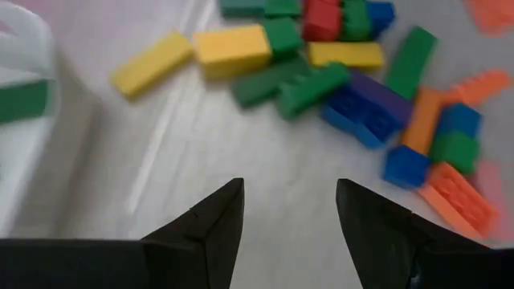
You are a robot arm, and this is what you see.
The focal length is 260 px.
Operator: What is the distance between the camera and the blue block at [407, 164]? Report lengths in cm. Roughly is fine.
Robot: It's about 23 cm away.
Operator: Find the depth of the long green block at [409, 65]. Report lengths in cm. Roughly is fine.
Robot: Around 27 cm.
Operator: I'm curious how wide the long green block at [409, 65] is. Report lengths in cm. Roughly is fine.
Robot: I'd say 3 cm.
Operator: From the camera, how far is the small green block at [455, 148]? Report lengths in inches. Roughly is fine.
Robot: The depth is 9 in.
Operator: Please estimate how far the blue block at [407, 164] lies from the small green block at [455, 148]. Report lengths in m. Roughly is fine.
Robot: 0.05 m
